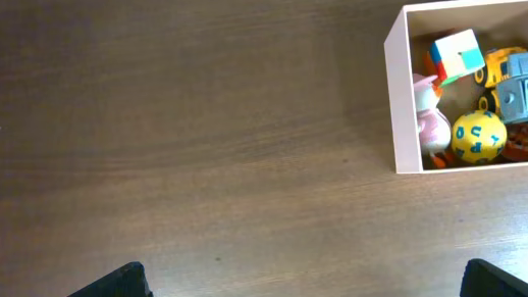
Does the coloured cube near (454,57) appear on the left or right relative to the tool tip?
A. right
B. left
A. right
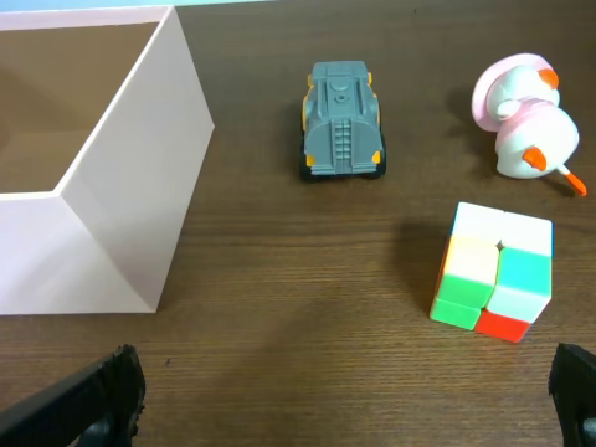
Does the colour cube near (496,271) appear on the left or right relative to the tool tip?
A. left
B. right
B. right
